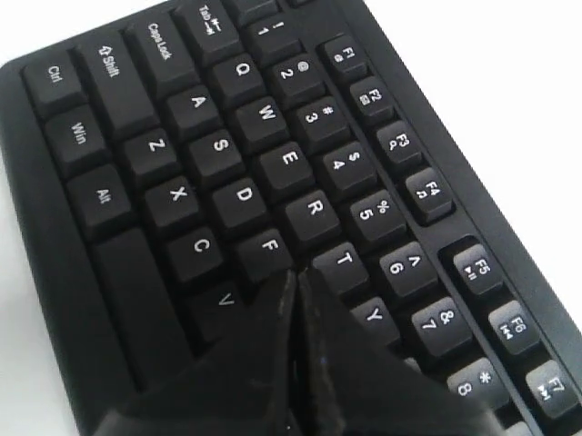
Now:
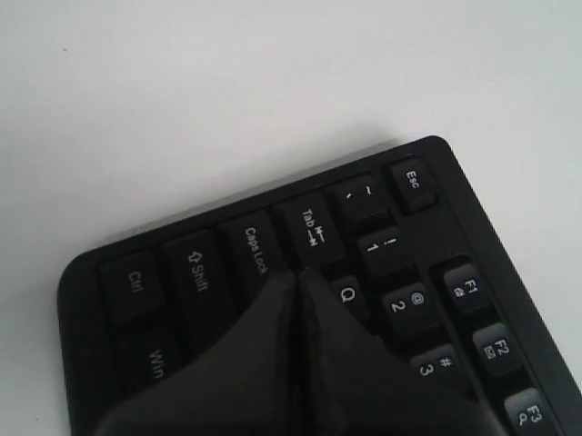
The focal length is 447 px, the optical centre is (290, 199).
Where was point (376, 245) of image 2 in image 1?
[265, 29]
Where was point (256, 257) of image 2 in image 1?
[160, 46]
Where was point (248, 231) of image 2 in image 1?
[151, 26]
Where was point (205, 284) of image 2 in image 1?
[116, 71]
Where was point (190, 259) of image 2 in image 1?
[101, 52]
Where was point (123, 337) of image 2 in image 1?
[48, 118]
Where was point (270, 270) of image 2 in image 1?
[174, 55]
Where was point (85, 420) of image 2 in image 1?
[21, 185]
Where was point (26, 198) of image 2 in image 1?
out of view
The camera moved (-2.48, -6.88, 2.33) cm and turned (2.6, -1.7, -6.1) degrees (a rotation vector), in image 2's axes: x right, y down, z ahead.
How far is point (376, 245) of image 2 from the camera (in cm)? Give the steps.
In image 1: (265, 29)
Lens distortion: small
Corrected for the turn = (265, 29) rotated by (-2.6, 1.7, 6.1) degrees = (295, 51)
Parallax in y = 51 - 245 = -194 px
Pixels from centre = 51 - 199 = -148 px
Depth = (focal length * move down - pixels from centre * move ahead) / parallax = (447 * (-6.88) - (-148) * 2.33) / (-194) = (-3075.36 - (-344.84)) / (-194) = -2730.52 / (-194) = 14.1 cm
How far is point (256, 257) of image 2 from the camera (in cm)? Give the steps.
In image 1: (160, 46)
Lens distortion: small
Corrected for the turn = (160, 46) rotated by (-2.6, 1.7, 6.1) degrees = (192, 57)
Parallax in y = 57 - 257 = -200 px
Pixels from centre = 57 - 199 = -142 px
Depth = (focal length * move down - pixels from centre * move ahead) / parallax = (447 * (-6.88) - (-142) * 2.33) / (-200) = (-3075.36 - (-330.86)) / (-200) = -2744.5 / (-200) = 13.7 cm
